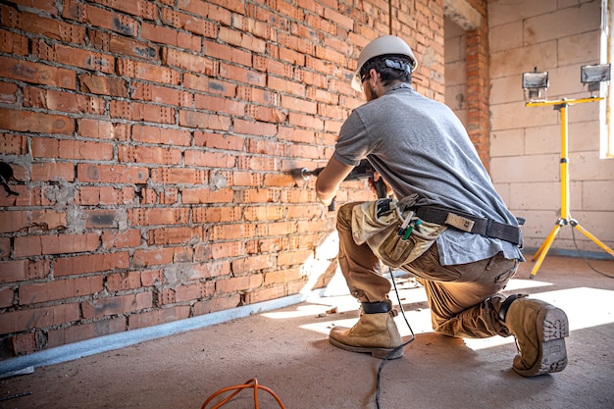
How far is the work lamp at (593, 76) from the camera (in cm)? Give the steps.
Edges: (580, 78), (610, 78)
Real size ~ 25.9 cm
Size in the image = 610 - 580 = 30 px
Focal length ~ 400 px
Distance from the camera = focal length * real size / size in the image = 400 * 25.9 / 30 = 345.3 cm
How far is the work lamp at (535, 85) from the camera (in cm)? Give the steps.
Edges: (535, 66), (535, 100)
Real size ~ 30.3 cm
Size in the image = 100 - 66 = 34 px
Distance from the camera = focal length * real size / size in the image = 400 * 30.3 / 34 = 356.5 cm
